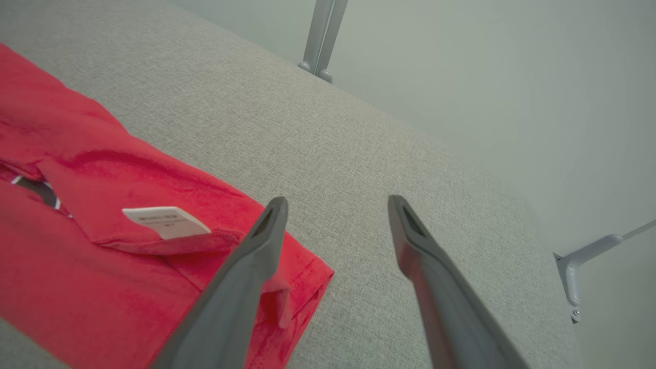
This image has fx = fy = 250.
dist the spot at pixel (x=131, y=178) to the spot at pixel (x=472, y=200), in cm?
35.3 centimetres
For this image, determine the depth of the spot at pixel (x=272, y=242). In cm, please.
8.6 centimetres
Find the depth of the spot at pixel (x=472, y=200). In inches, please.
12.7 inches
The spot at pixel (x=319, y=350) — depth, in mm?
163 millimetres
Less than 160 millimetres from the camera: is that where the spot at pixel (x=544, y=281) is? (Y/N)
N
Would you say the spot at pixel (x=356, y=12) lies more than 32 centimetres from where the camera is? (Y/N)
Y
